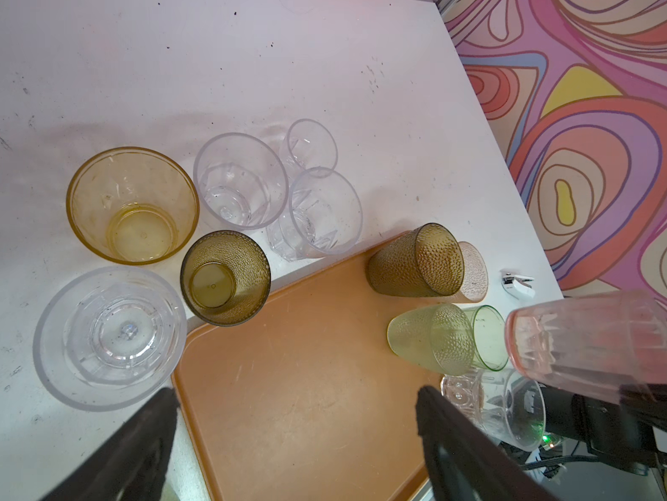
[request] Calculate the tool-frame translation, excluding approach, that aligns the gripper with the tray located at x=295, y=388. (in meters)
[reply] right: 0.002m, down: 0.184m
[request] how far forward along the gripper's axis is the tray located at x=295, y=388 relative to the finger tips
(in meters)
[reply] 0.150m
